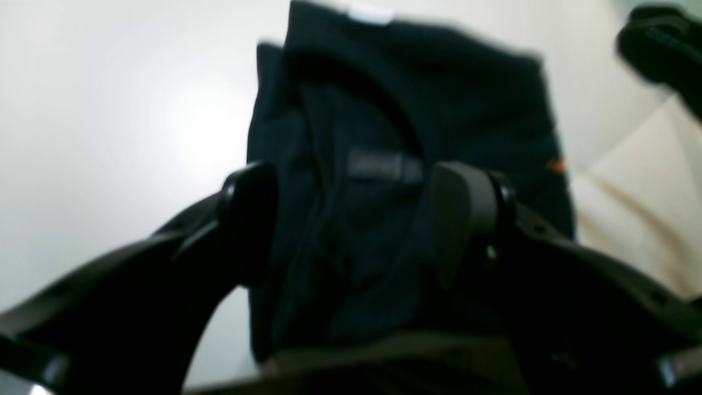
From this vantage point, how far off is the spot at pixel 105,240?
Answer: 16.0cm or so.
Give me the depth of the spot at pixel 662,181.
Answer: That's 33.5cm.
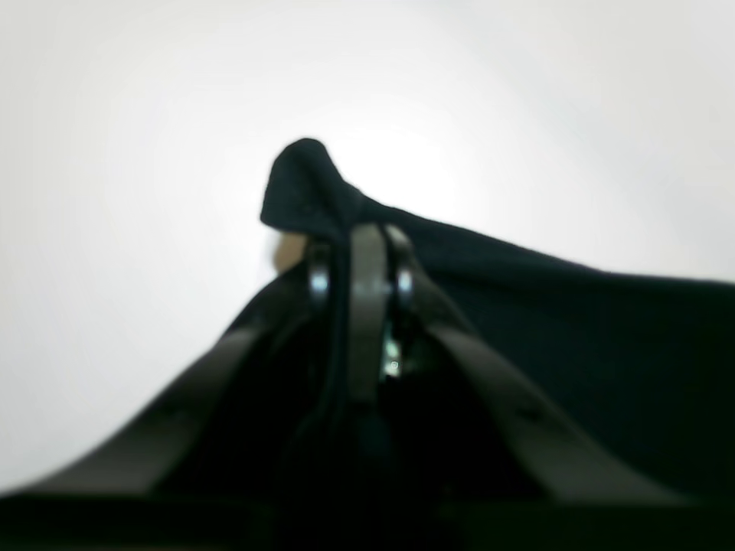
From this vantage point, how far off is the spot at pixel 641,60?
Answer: 14.4cm or so.
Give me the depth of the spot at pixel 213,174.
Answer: That's 12.6cm.
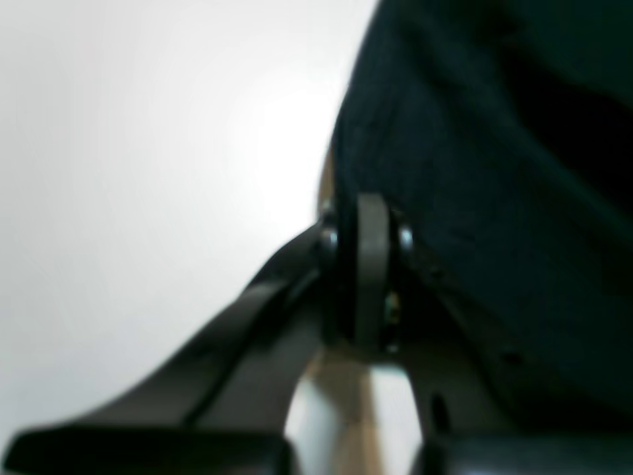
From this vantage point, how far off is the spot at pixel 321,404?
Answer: 11.6cm or so.
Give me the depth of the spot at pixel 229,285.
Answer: That's 12.3cm.
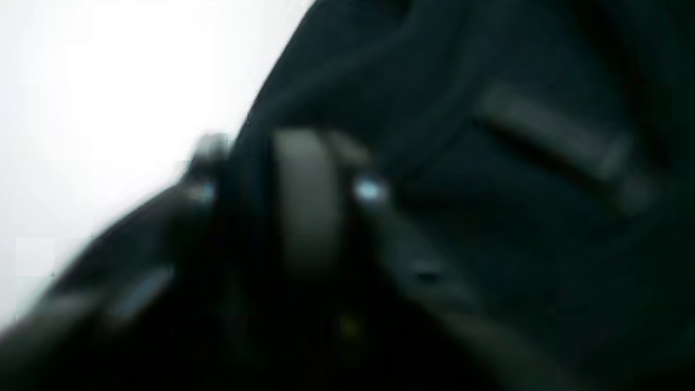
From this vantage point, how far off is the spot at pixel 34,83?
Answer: 15.7cm or so.
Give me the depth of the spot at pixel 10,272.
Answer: That's 13.7cm.
